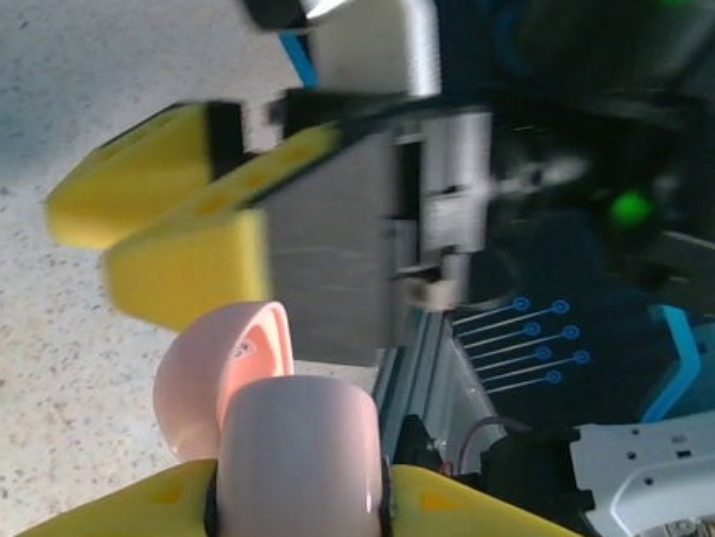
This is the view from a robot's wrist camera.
[request] Which is the far one, the surface at (369, 285) or the charging case at (298, 483)?
[reply] the surface at (369, 285)
[request] Any idea how far the surface at (65, 470) is from the charging case at (298, 483), in centimetres?
[reply] 23.2 centimeters
[request] Can you tell how far the surface at (535, 78) is from the camera, in centimetres?
[reply] 22.0 centimeters
[request] quick check: the surface at (283, 511) or the surface at (175, 141) closer to cam?
[reply] the surface at (283, 511)
[request] Work out how far the surface at (65, 470) is from the camera's viewpoint. (in centimetres)
[reply] 26.1 centimeters
[request] Compute the depth of the surface at (441, 504) in camera coordinates. (in centimetres)
[reply] 7.8 centimeters
